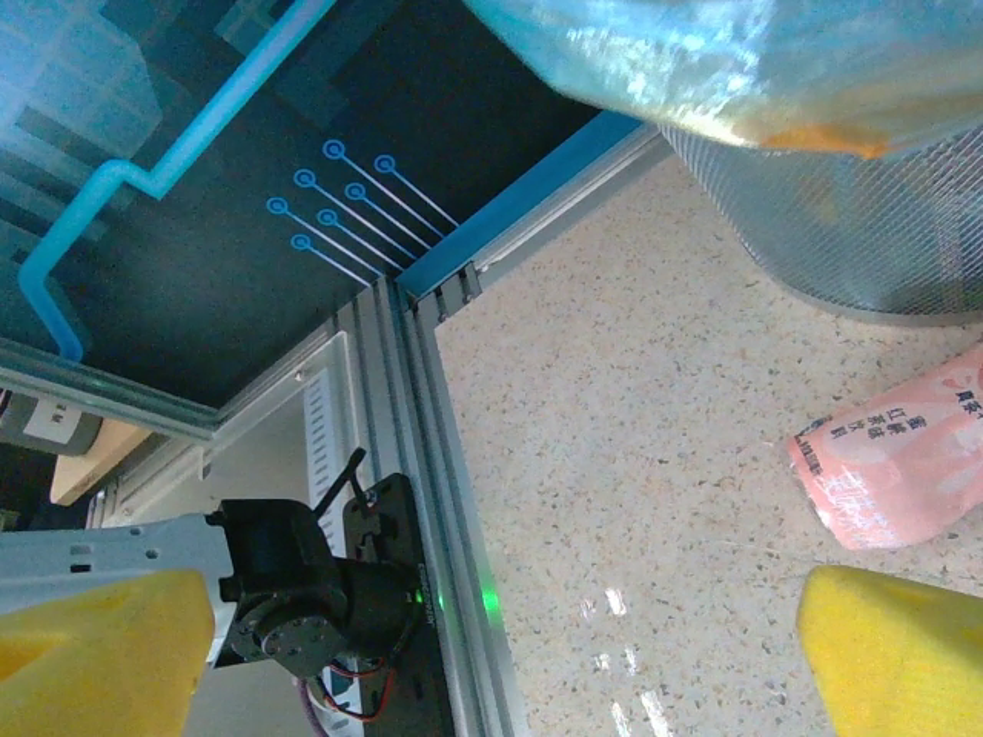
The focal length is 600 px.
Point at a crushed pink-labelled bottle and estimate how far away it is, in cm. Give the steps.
Pixel: (888, 469)
Endpoints: (882, 394), (946, 527)
Apparent span = √((946 − 882)² + (527 − 394)²) = 148 px
Actual span ≈ 5.6 cm
Distance from the camera = focal length × actual span / apparent span = 600 × 5.6 / 148 = 22.7 cm
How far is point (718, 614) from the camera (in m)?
0.305
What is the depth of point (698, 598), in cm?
31.4
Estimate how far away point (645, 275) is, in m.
0.409
